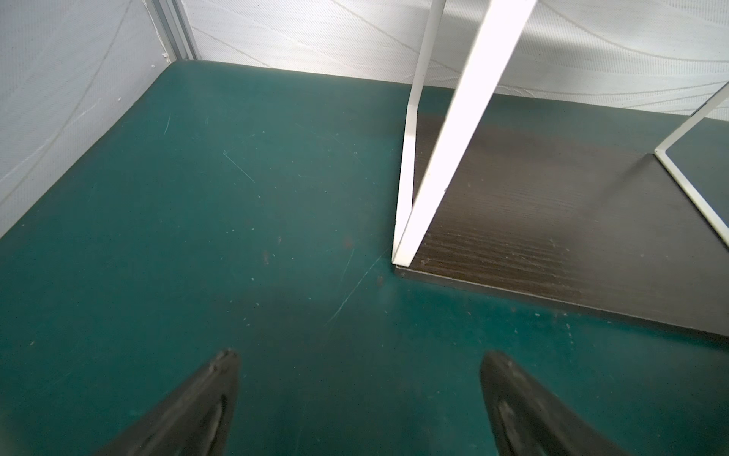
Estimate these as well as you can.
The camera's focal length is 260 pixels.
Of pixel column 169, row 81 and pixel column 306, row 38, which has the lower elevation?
pixel column 169, row 81
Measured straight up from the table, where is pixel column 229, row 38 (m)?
0.020
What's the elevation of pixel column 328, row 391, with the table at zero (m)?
0.000
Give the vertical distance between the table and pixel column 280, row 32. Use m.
0.032
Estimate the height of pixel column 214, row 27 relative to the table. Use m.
0.032
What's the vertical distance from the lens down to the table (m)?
0.169
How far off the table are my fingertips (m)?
0.063
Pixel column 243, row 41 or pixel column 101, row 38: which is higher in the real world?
pixel column 101, row 38
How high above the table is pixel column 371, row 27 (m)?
0.049
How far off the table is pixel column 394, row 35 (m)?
0.042
